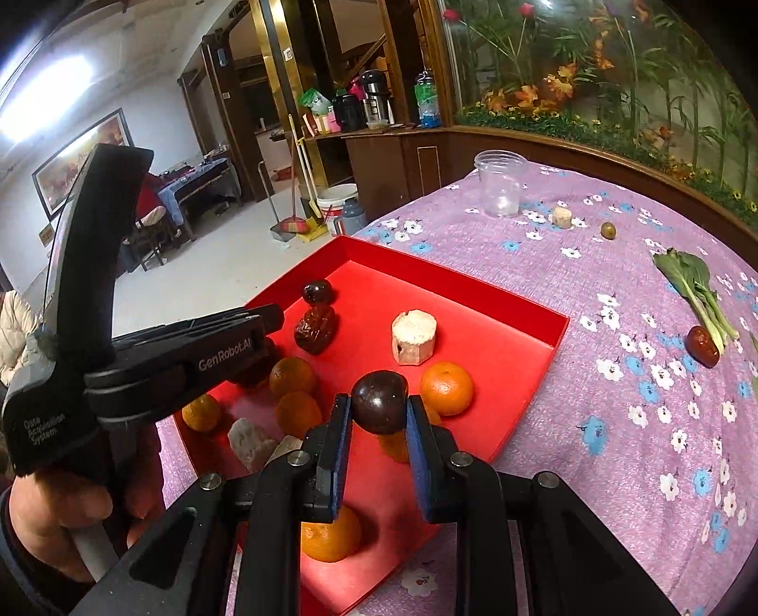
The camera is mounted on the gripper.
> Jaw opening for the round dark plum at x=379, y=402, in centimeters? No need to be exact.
~2cm
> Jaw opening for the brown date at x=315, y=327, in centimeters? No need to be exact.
~3cm
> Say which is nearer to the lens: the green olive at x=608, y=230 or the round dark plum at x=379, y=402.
the round dark plum
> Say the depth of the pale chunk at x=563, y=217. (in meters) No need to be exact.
~0.32m
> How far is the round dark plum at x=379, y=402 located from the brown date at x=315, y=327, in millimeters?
~126mm
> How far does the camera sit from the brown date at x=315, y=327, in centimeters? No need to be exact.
~23cm
